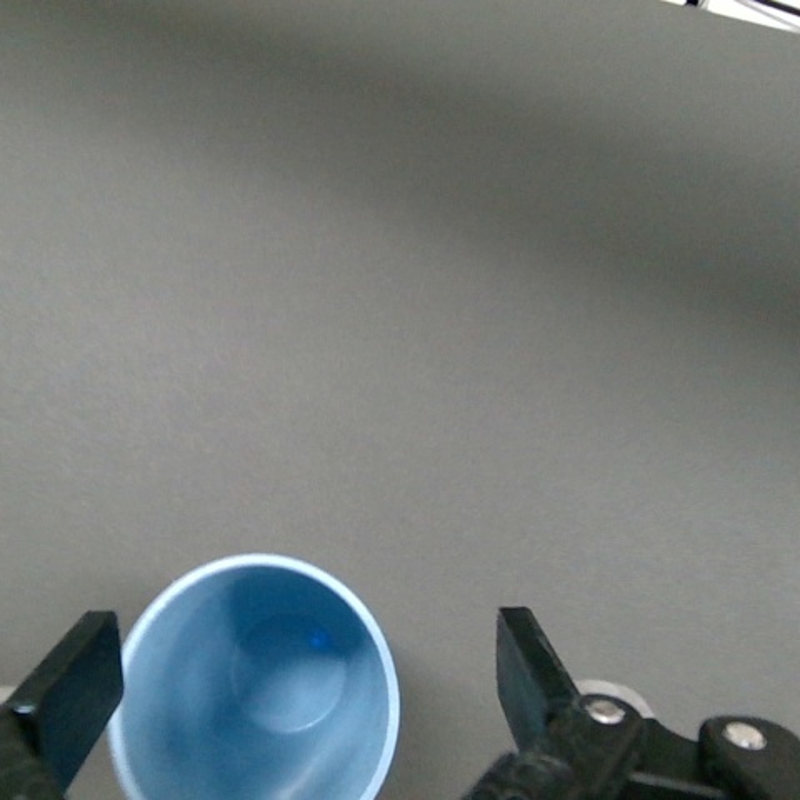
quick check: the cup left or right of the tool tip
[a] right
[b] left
b
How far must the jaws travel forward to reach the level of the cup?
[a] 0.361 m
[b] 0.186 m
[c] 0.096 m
c
